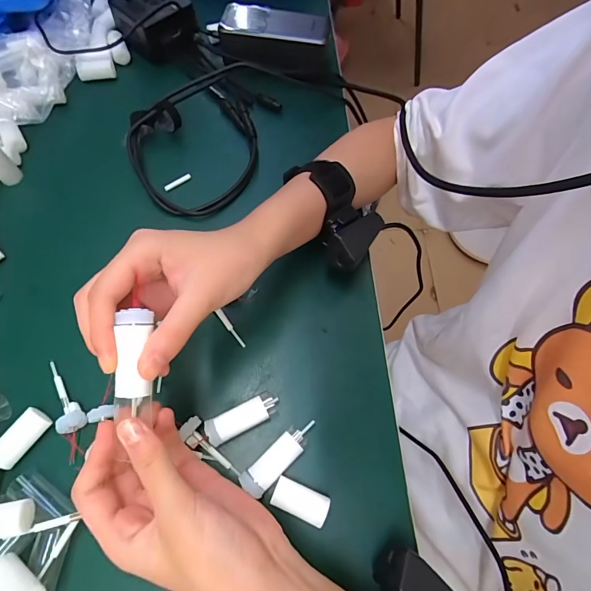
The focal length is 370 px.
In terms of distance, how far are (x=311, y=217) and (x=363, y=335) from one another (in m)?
0.11

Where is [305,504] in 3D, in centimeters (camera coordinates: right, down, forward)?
(0.8, 15.1, 26.8)

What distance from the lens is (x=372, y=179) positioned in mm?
359

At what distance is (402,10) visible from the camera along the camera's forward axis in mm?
1845

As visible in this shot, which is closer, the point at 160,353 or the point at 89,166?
the point at 160,353

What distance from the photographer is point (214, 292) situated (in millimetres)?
230

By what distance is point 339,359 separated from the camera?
0.33 metres

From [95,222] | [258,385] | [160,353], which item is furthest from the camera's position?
[95,222]

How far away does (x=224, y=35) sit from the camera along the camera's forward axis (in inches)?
17.28

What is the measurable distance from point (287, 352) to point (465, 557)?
30.2 cm

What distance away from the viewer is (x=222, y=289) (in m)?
0.23

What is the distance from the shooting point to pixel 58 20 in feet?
1.50

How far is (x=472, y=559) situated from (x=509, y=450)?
13.8cm

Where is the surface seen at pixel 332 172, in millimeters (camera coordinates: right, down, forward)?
(32, -105, 317)

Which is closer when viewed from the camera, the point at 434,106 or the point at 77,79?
the point at 434,106

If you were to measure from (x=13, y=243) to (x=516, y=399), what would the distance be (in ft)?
1.67

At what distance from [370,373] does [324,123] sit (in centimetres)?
31.4

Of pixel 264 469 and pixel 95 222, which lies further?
pixel 95 222

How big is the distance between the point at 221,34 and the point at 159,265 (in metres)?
0.36

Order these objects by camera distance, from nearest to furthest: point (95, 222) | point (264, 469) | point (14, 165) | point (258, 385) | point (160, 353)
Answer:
point (160, 353)
point (264, 469)
point (258, 385)
point (14, 165)
point (95, 222)

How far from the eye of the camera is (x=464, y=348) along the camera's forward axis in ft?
1.22

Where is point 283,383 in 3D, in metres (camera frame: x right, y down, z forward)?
(-0.010, 0.075, 0.317)

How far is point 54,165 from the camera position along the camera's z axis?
1.408 ft
